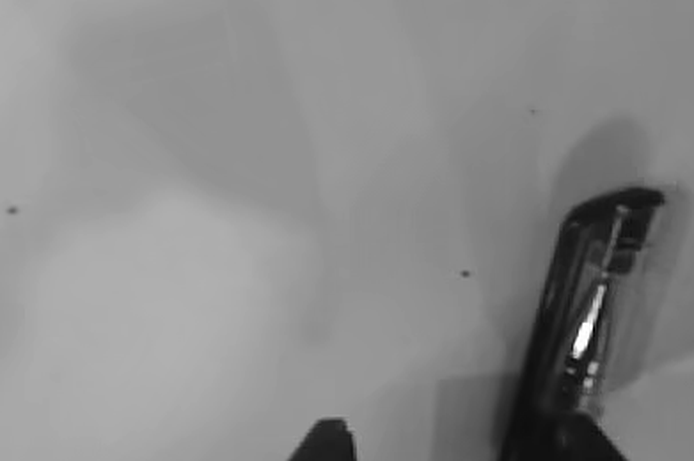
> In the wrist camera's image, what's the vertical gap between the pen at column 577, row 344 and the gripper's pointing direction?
Up by 7mm.
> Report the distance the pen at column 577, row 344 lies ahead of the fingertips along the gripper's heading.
14mm.
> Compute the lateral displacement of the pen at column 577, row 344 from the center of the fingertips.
Right by 20mm.
